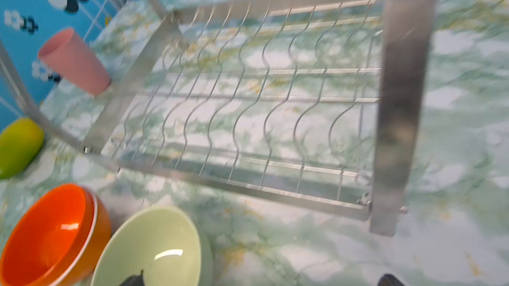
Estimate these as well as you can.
> Find the true width of the pink cup. Report lengths in centimetres. Number only.
7.0
> What's the distance from my viewpoint to the sage green bowl? Report lengths in centimetres. Number only.
28.2
